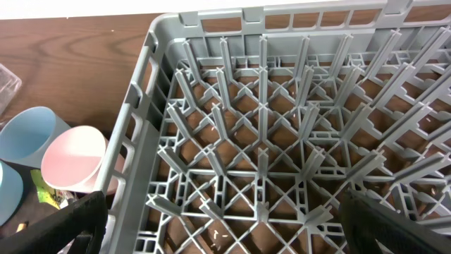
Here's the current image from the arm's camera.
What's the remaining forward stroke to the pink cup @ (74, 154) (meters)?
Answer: 0.151 m
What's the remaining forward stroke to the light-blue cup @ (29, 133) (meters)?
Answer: 0.203 m
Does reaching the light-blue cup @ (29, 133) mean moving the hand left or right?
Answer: Left
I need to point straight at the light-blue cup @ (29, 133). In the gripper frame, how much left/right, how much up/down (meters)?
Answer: Left by 0.266 m / down by 0.067 m
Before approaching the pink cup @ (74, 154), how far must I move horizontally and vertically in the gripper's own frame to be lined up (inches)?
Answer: Left by 6.8 in / down by 2.7 in
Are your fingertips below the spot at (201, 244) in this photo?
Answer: No
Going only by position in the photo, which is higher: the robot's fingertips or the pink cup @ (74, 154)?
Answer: The pink cup @ (74, 154)
